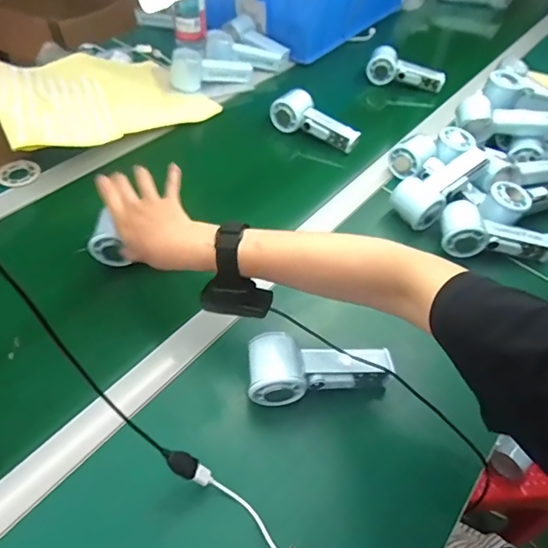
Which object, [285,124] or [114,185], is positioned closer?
[114,185]

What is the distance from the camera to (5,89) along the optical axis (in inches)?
26.43

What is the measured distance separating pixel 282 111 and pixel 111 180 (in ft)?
1.259

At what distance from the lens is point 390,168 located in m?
0.733

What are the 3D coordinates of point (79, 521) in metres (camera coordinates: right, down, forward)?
(-0.174, 0.221, 0.399)

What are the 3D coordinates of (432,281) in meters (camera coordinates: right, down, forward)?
(0.129, 0.006, 0.363)

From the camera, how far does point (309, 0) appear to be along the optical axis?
1049 mm

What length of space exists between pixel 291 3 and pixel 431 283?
92.6cm

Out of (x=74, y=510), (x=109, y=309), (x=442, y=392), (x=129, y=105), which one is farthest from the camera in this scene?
(x=129, y=105)

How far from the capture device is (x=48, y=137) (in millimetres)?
620

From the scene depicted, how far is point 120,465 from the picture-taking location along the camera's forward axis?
17.04 inches

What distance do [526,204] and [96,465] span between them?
0.623 m

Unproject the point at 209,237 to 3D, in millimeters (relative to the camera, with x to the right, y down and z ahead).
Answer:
(-62, -35, 427)

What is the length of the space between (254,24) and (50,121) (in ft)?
1.781

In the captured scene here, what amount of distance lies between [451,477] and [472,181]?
437mm

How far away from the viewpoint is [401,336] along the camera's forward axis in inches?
19.91

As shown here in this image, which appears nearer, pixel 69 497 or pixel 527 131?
pixel 69 497

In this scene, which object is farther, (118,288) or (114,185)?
(118,288)

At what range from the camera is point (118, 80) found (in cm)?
79.4

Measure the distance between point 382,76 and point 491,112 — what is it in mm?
295

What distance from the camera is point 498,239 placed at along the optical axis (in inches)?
24.32

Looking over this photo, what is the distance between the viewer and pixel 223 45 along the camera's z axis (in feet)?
2.908

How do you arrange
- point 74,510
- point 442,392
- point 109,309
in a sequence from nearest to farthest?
point 74,510
point 442,392
point 109,309
